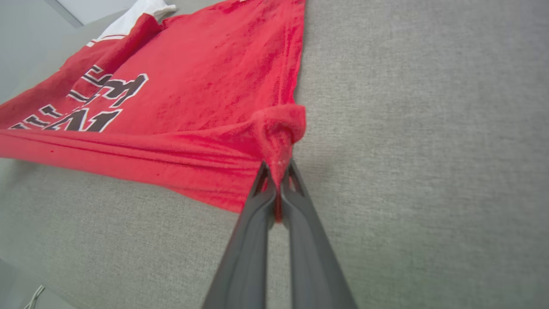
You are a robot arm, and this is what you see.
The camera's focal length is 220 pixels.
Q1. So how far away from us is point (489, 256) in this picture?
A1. 10.5cm

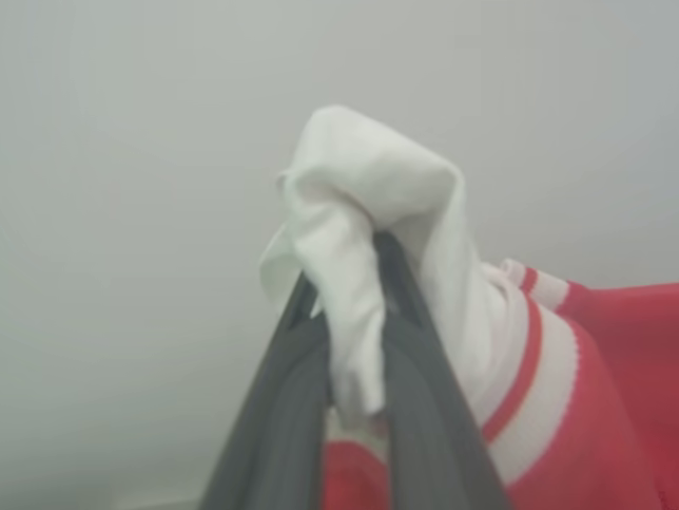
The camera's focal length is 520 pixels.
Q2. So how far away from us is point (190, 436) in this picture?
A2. 66.0cm

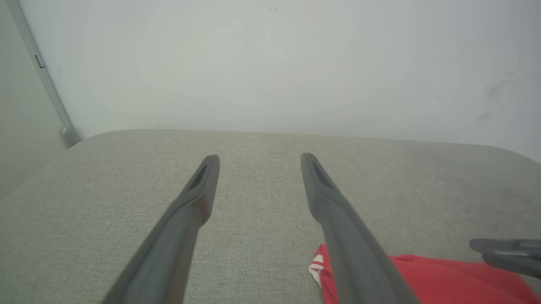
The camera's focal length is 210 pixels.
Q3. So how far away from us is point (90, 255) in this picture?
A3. 21.4cm

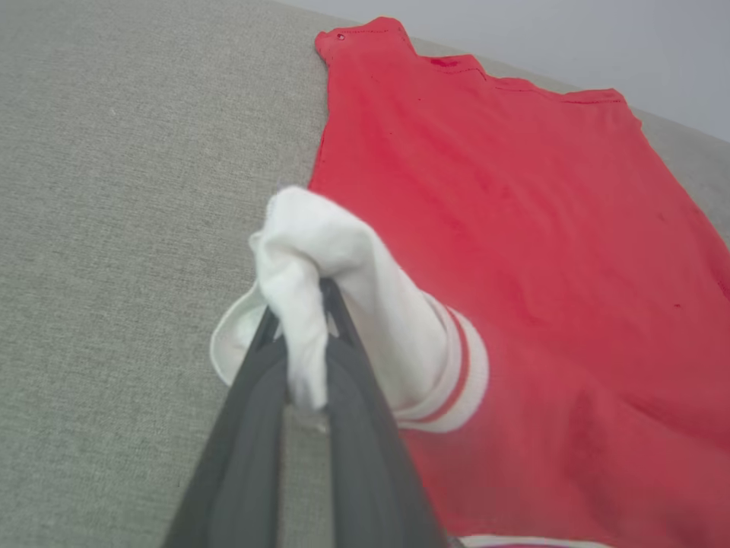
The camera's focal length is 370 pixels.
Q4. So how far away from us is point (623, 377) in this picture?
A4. 22.5cm

